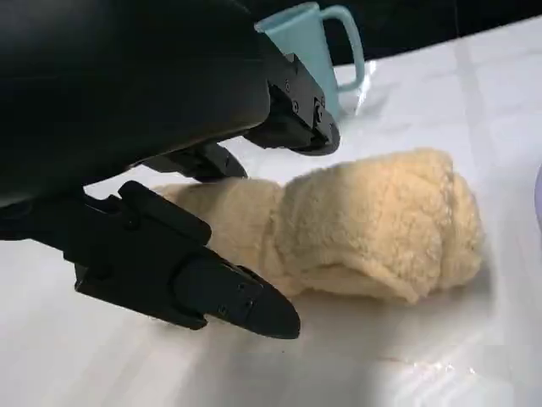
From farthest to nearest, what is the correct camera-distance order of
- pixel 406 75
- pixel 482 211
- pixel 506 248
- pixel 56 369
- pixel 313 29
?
1. pixel 406 75
2. pixel 313 29
3. pixel 56 369
4. pixel 482 211
5. pixel 506 248

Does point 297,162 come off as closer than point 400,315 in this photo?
No

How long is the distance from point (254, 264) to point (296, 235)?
2.6 cm

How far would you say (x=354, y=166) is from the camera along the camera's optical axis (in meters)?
0.137

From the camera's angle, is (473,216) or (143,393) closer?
(473,216)

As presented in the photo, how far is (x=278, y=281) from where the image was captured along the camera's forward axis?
0.154m

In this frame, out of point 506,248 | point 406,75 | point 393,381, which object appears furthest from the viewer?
point 406,75

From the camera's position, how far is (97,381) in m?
0.184

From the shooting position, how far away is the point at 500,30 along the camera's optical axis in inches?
13.16

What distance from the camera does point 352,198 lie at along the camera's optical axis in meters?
0.130

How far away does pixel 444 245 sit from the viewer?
0.125m

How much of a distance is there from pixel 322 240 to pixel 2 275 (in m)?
0.390

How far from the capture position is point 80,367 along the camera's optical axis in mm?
199

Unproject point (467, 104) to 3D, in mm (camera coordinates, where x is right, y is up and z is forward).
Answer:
(147, 77, 252)

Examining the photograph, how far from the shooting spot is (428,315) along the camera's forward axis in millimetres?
140

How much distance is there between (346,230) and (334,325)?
0.053m

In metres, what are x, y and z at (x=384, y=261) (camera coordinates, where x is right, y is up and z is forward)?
(0.040, -0.021, 0.122)

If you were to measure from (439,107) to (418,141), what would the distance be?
50 mm

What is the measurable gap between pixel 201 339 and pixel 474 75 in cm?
29.9

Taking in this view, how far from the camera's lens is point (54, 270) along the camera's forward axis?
1.032 ft

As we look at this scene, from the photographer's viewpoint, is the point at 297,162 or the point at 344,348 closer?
the point at 344,348

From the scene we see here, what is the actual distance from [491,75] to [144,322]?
32.3 cm

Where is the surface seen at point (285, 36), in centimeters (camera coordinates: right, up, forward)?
(0.8, 13.0, 25.5)
